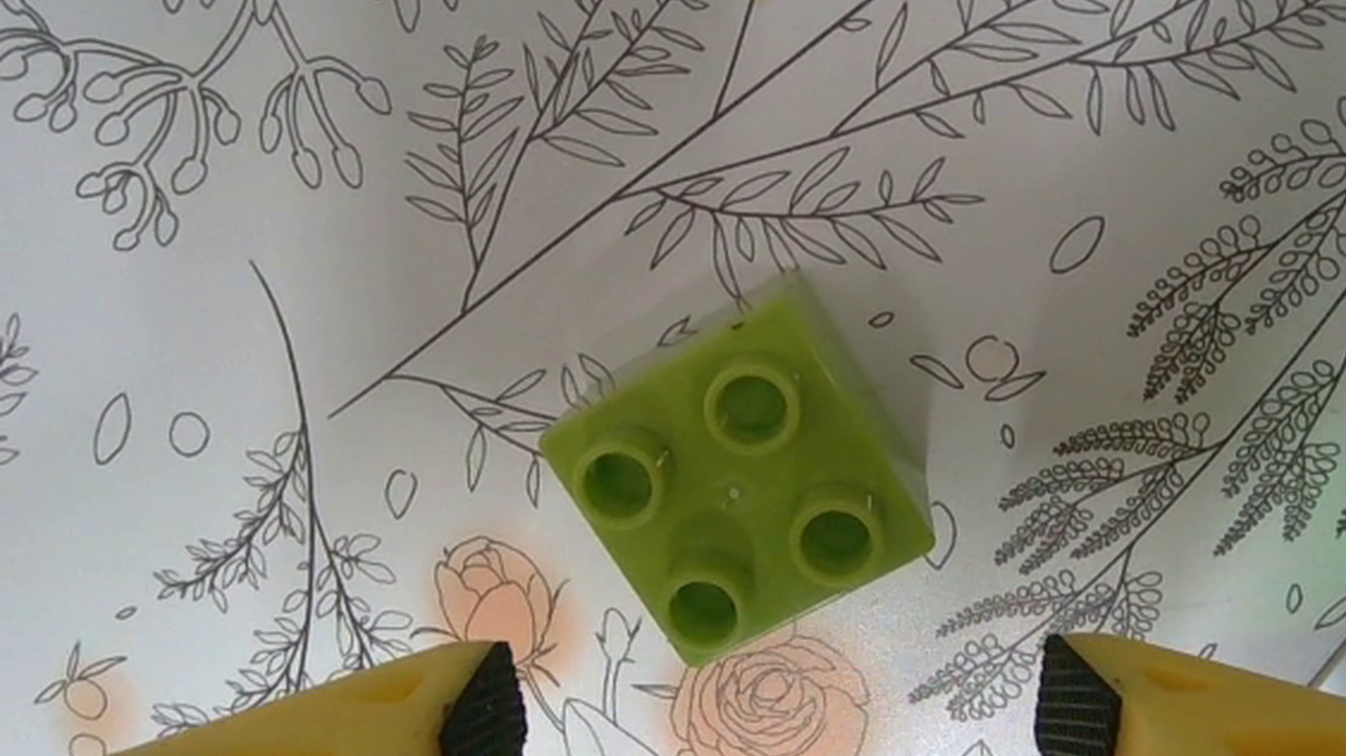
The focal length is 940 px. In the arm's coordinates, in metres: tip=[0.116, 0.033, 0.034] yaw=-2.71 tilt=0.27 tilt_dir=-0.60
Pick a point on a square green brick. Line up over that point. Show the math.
Square green brick: pixel (736, 466)
Where the gripper would land: (790, 645)
Offset right in the image ≈ -0.006 m
Offset up in the image ≈ 0.020 m
Image right, in the arm's axes = (cos(yaw), sin(yaw)) = (cos(-2.71), sin(-2.71)) = (-0.908, -0.418)
Image up, in the arm's axes = (-sin(yaw), cos(yaw)) = (0.418, -0.908)
Move = offset right * image right + offset up * image up = -0.006 * (-0.908, -0.418) + 0.020 * (0.418, -0.908) = (0.014, -0.016) m
Goal = tip + move = (0.116, 0.033) + (0.014, -0.016) = (0.130, 0.017) m
Distance to move = sqrt(0.014^2 + (-0.016)^2) = 0.021 m
Lined up to begin with (within 0.02 m)? 0.021 >= 0.02, so no
